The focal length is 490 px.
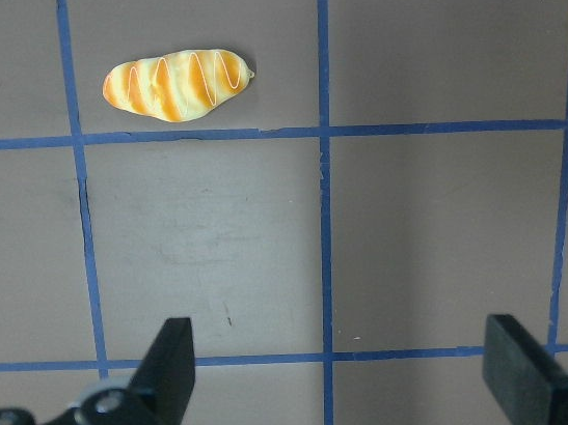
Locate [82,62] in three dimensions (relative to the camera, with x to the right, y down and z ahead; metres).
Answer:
(-0.190, -0.142, 0.467)

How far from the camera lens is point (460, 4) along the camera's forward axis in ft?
1.459

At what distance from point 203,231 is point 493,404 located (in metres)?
0.372

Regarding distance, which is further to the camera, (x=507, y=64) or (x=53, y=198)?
(x=53, y=198)

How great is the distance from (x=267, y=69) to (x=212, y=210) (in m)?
0.149

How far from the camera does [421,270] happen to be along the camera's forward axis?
1.643 feet

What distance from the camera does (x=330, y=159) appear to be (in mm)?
479

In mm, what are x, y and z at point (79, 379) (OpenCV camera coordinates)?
(-221, 182, 537)

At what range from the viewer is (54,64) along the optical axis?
46.8 cm

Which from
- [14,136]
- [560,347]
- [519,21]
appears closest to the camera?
[519,21]

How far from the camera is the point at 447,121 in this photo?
1.534ft

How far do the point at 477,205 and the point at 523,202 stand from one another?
48 millimetres

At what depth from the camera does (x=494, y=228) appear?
48.9cm

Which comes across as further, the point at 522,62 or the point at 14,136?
the point at 14,136

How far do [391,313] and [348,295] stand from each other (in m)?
0.051

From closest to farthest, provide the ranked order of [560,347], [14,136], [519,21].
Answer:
[519,21], [14,136], [560,347]

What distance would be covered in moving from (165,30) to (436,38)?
25.5cm

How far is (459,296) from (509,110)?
0.645 ft

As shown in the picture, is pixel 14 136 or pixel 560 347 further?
pixel 560 347

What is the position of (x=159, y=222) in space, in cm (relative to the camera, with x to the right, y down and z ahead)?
(-12.6, 1.0, 49.8)

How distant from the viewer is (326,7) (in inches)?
17.69

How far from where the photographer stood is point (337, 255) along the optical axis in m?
0.500

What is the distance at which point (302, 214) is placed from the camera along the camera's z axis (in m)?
0.492
